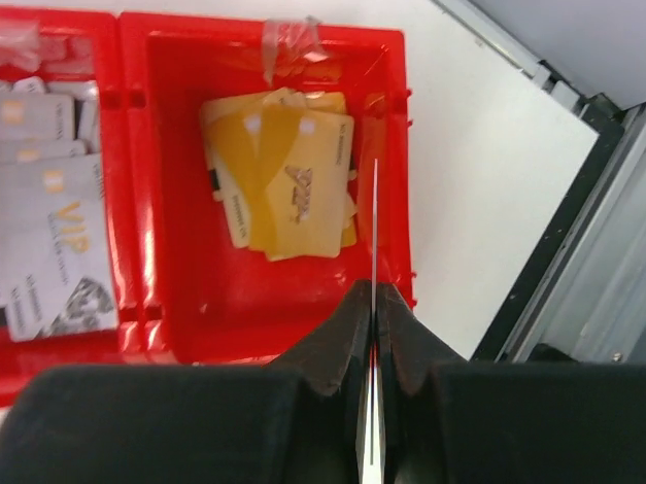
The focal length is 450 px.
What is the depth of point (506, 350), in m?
0.33
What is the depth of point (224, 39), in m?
0.19
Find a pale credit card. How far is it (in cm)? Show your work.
Location: (52, 246)
Endpoints: (44, 159), (62, 333)
Size in the image = sqrt((62 - 44)^2 + (333 - 159)^2) = 175 px
Physical size: about 9.3 cm
Distance = focal length * physical size / size in the image = 450 * 9.3 / 175 = 23.9 cm
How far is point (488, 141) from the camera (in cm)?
30.5
